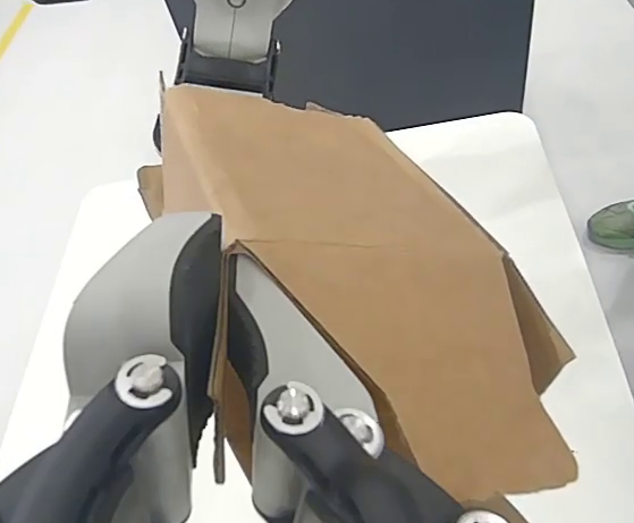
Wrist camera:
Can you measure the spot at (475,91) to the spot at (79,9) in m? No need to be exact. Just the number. 2.3
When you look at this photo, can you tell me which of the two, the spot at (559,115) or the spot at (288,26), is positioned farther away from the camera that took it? spot at (559,115)
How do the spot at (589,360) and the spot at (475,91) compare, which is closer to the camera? spot at (589,360)
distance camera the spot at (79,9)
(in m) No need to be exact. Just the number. 2.7
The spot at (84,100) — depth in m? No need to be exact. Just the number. 2.1
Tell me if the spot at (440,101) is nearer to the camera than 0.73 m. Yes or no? no
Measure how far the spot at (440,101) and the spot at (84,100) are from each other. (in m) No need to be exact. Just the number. 1.5
